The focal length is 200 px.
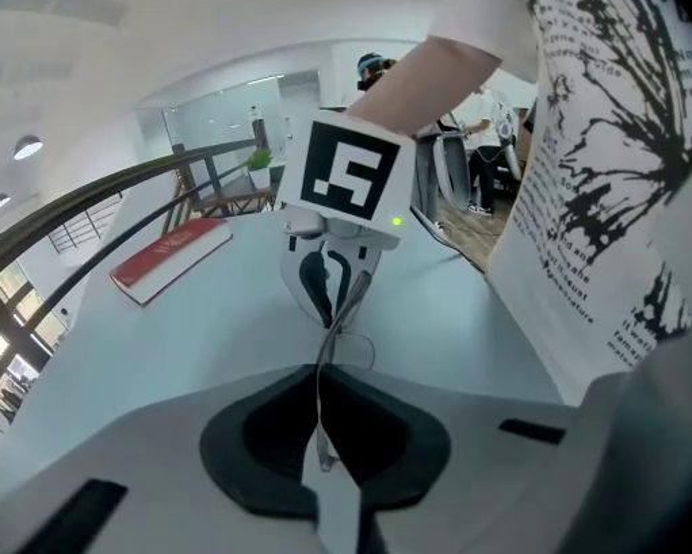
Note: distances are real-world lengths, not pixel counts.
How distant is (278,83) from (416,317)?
4.92m

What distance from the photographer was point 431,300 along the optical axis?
0.890ft

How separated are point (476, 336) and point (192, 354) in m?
0.34

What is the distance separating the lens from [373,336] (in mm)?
231

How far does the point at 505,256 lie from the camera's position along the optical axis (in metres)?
0.26

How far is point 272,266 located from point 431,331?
27.6 cm

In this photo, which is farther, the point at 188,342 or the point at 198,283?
the point at 198,283

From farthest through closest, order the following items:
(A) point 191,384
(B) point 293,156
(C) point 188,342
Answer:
1. (C) point 188,342
2. (A) point 191,384
3. (B) point 293,156

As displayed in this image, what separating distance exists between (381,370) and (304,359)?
0.268ft

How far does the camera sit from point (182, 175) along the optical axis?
7.866 ft

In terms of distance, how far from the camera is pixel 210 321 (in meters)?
0.25

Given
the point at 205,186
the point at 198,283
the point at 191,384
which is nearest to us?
the point at 191,384

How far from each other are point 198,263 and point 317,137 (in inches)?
16.33

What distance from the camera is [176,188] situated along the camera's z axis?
242.5 centimetres

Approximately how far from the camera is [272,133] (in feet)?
11.26

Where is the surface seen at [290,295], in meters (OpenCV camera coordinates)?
(-0.081, 0.028, 0.290)

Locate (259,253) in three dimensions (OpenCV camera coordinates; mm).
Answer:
(-177, -47, 390)

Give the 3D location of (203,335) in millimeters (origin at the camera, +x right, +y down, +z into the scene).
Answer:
(-189, 82, 230)

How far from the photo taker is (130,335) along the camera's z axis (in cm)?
21.6

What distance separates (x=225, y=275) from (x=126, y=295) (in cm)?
25.0

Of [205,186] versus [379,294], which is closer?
[379,294]

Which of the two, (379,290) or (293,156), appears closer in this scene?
(293,156)

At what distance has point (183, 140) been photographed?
3.14 metres
